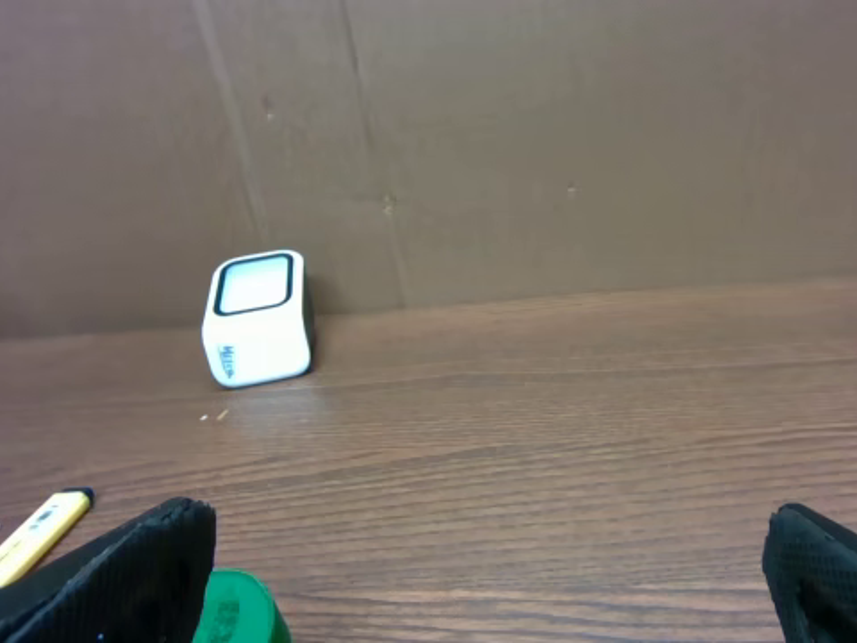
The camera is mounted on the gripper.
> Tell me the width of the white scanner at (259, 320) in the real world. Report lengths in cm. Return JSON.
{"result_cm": 9.4}
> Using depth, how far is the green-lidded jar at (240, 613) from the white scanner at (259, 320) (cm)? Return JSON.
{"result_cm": 34.3}
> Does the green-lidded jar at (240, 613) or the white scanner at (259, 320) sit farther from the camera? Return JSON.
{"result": "white scanner"}
